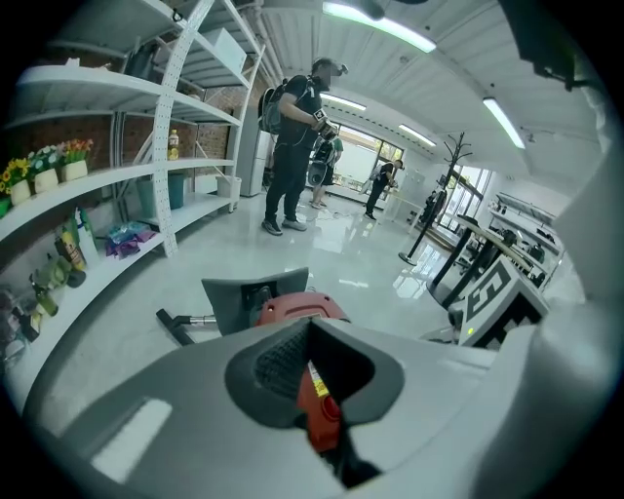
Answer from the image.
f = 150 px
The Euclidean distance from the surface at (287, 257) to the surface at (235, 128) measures 226 cm.
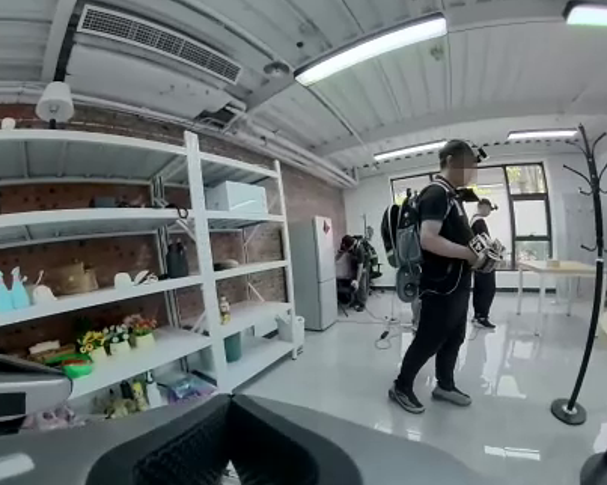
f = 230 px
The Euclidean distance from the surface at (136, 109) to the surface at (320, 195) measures 359 cm.
